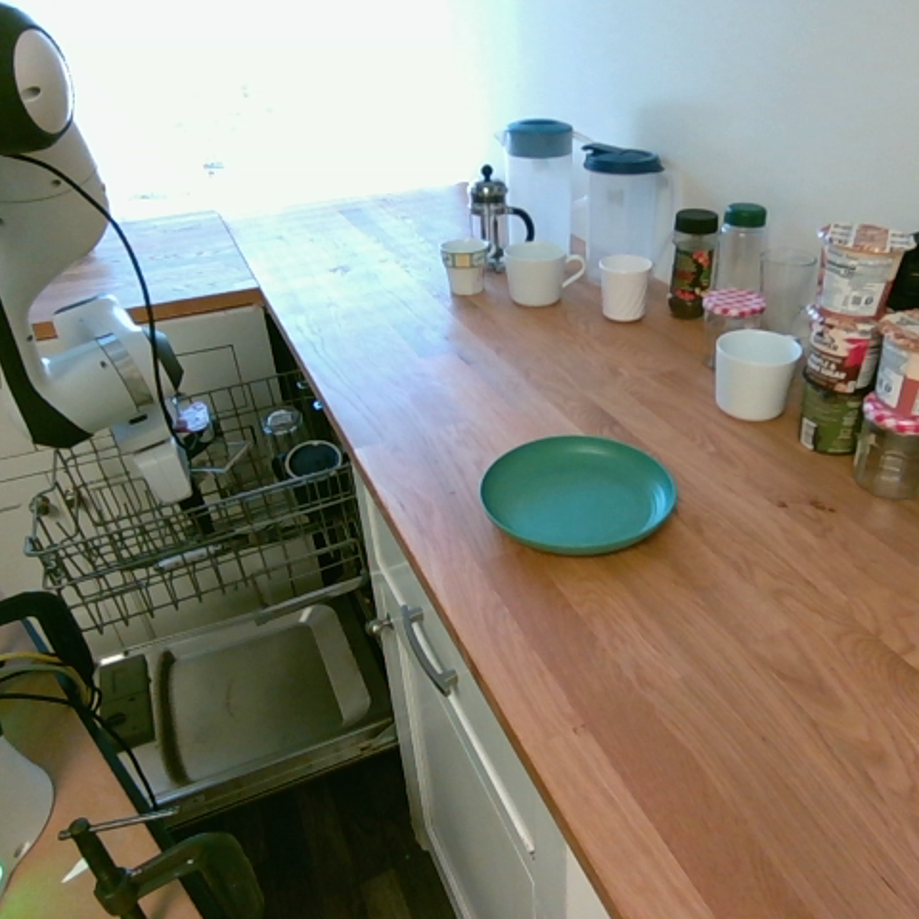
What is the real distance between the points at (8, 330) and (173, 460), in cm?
25.0
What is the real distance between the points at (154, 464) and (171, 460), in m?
0.020
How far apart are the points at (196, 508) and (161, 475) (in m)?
0.124
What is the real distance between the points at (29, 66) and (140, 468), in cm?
51.9
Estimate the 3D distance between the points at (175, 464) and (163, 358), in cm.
14.7
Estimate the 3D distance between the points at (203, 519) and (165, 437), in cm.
17.6
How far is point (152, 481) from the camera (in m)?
0.933
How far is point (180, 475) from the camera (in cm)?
94.6
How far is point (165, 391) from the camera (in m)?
0.882
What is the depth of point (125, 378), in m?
0.840
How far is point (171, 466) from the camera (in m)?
0.937
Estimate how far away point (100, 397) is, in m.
0.829
